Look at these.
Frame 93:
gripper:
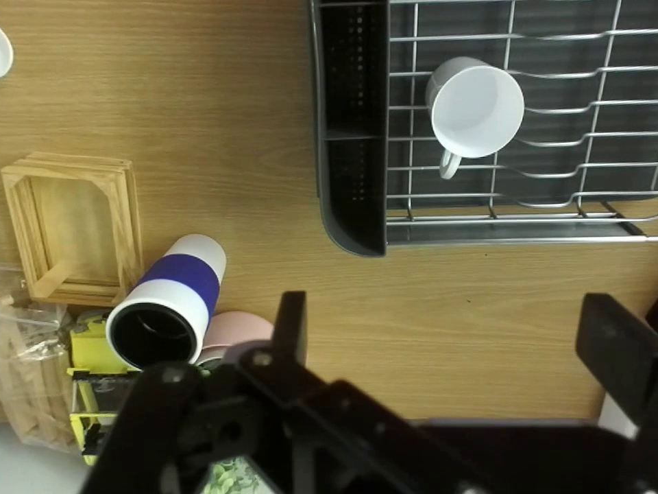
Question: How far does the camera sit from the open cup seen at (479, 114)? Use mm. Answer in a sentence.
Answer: In this image, the depth of the open cup seen at (479, 114) is roughly 402 mm.

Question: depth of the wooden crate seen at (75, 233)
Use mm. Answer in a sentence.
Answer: Relative to the camera, the wooden crate seen at (75, 233) sits at a depth of 621 mm.

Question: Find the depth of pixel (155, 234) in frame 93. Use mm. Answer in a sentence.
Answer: Seen from the camera, pixel (155, 234) in frame 93 lies at a depth of 620 mm.

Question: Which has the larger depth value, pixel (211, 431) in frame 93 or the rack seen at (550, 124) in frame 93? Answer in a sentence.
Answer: Of pixel (211, 431) in frame 93 and the rack seen at (550, 124) in frame 93, the more distant from the viewpoint is the rack seen at (550, 124) in frame 93.

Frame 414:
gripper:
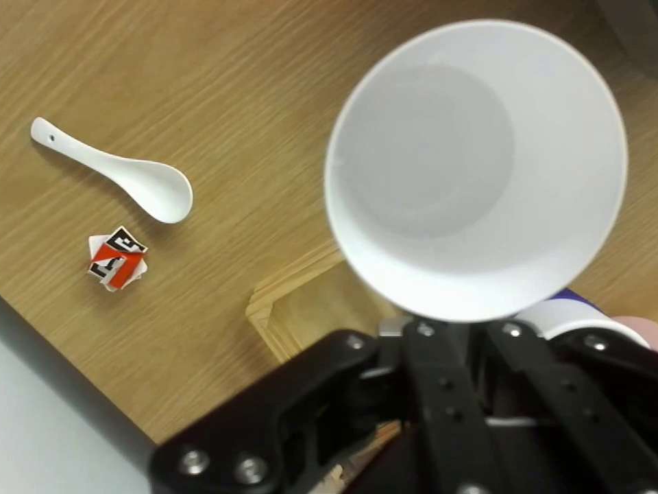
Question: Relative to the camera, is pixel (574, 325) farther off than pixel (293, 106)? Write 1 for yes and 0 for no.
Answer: 0

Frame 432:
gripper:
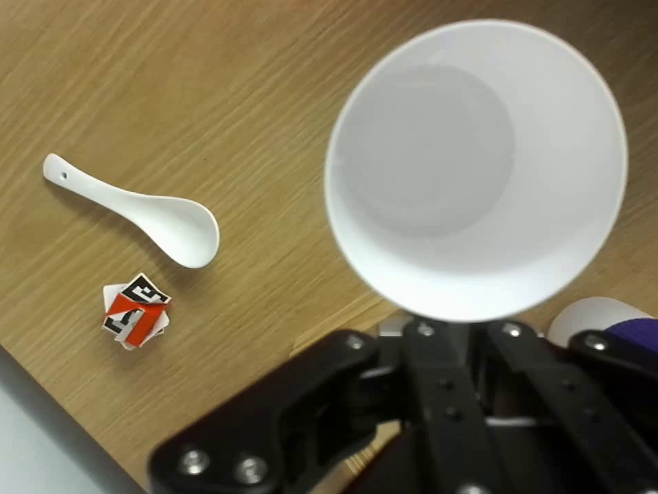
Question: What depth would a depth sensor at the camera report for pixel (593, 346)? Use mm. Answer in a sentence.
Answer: Pixel (593, 346) is at a depth of 116 mm.

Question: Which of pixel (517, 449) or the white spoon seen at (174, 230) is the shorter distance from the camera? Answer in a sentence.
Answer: Of pixel (517, 449) and the white spoon seen at (174, 230), the one in front from the camera's view is pixel (517, 449).

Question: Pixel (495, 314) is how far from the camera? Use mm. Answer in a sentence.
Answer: Judging by eye, pixel (495, 314) is 123 mm from the camera.

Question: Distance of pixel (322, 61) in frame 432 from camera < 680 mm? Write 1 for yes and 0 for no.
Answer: 1

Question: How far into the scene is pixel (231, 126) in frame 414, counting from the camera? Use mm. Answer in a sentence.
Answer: The depth of pixel (231, 126) in frame 414 is 401 mm.

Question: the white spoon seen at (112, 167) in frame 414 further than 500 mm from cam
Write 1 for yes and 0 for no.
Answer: 0

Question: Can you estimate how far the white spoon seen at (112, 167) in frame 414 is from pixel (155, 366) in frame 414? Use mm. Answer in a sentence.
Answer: The 3D distance between pixel (155, 366) in frame 414 and the white spoon seen at (112, 167) in frame 414 comes to 182 mm.

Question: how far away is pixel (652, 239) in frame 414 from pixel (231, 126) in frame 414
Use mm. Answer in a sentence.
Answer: Pixel (231, 126) in frame 414 and pixel (652, 239) in frame 414 are 375 mm apart.

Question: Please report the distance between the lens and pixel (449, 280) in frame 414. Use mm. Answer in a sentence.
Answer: The photo places pixel (449, 280) in frame 414 at a depth of 141 mm.

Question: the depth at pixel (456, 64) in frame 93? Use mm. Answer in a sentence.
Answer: Pixel (456, 64) in frame 93 appears at a camera distance of 424 mm.

